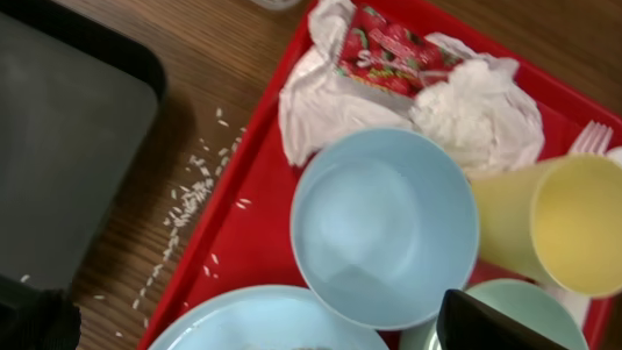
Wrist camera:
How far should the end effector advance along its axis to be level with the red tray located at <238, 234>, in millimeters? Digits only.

142

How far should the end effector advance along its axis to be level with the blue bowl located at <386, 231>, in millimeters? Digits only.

153

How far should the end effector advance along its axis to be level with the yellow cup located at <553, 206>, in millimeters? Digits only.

146

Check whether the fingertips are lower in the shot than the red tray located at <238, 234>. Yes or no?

Yes.

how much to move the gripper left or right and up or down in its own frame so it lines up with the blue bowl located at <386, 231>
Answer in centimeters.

9.2 to the right, then 8.2 down

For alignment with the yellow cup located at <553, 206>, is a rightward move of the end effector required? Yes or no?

Yes.

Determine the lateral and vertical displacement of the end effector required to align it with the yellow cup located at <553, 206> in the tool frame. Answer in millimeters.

199 to the right, then 57 down

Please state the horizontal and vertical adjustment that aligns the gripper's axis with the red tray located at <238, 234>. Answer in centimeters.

1.3 to the left, then 7.6 down

